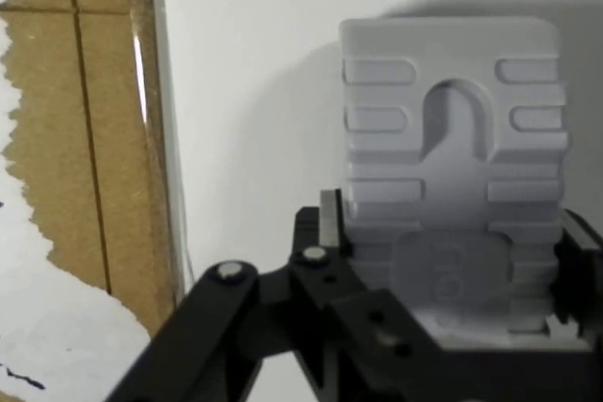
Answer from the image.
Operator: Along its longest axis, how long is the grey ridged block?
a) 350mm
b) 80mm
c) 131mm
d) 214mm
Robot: b
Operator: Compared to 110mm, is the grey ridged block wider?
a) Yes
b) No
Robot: b
